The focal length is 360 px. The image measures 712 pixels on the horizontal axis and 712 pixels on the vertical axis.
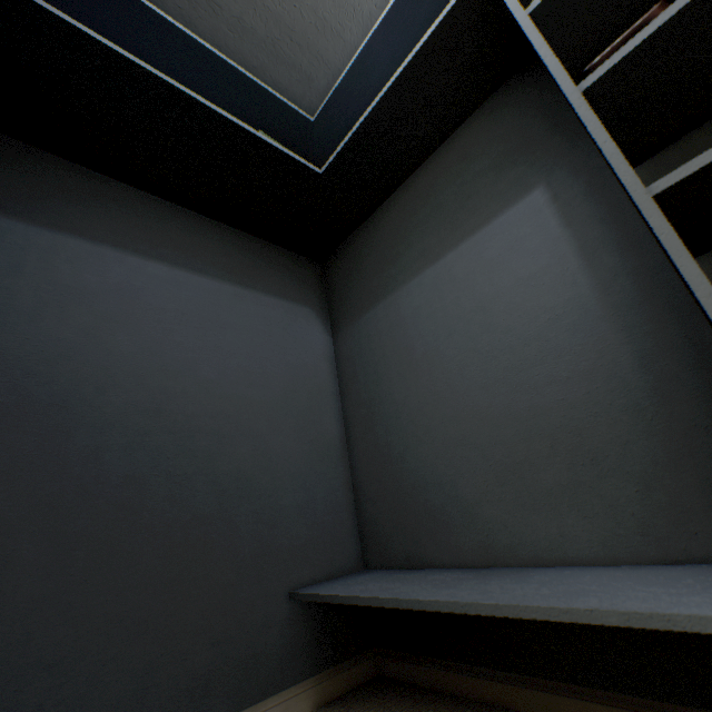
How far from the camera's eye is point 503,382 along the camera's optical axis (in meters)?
1.08

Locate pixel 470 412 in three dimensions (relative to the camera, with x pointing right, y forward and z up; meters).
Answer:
(0.37, 1.14, -0.18)

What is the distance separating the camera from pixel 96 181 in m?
1.31

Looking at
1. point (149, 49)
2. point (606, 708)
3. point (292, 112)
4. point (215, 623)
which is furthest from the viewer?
point (292, 112)

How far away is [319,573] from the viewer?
4.12 feet

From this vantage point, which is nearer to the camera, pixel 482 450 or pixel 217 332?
pixel 482 450

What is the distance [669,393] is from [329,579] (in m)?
1.17

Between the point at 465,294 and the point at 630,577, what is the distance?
0.85 meters

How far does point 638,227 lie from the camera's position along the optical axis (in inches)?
34.7

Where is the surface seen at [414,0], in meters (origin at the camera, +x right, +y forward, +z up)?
(0.21, 1.28, 1.28)

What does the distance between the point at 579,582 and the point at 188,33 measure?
2.00 m

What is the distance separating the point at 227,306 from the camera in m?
1.46

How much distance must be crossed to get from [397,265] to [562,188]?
0.65 m

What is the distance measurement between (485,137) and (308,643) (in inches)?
71.6

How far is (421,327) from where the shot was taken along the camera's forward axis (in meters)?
1.36

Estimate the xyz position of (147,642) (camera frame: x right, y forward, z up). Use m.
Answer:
(-0.52, 0.90, -0.72)

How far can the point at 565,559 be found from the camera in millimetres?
879

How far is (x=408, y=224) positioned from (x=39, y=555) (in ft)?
5.12

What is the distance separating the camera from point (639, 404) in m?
0.82

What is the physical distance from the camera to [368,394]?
1.52 m

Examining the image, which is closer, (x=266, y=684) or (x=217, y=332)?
(x=266, y=684)

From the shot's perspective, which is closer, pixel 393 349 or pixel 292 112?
pixel 393 349

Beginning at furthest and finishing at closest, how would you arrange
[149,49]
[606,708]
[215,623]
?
[149,49] → [215,623] → [606,708]
